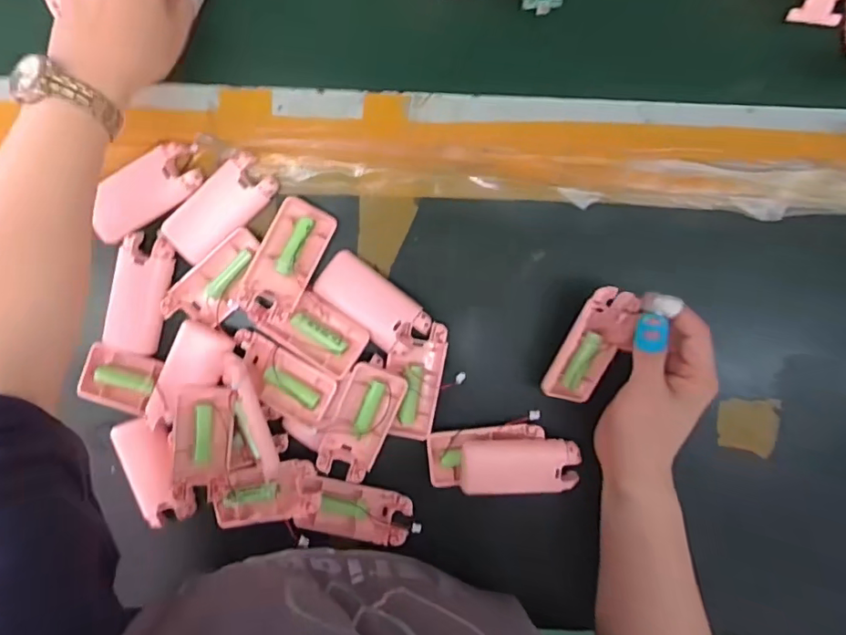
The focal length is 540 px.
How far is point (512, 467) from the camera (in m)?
0.424
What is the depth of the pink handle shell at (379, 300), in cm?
43.1
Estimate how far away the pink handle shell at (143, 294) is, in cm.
43.3
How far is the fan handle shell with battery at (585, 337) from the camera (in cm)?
41.8
